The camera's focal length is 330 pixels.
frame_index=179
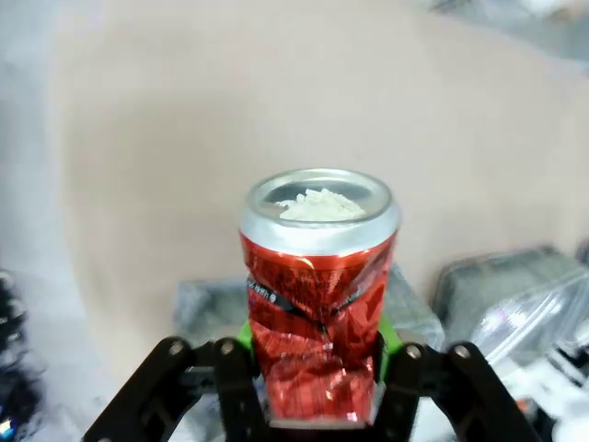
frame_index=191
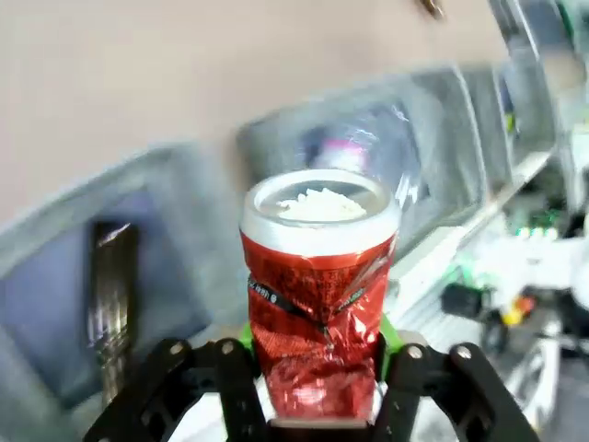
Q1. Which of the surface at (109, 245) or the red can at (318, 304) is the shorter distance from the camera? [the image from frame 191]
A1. The red can at (318, 304).

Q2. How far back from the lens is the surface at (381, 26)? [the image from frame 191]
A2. 43.7 cm.

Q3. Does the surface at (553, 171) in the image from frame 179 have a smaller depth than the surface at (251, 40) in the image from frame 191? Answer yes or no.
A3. No.

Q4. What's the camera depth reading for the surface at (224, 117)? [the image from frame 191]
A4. 34.4 cm.

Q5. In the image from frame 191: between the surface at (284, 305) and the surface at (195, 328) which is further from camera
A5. The surface at (195, 328).

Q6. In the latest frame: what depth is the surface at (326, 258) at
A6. 9.1 cm.

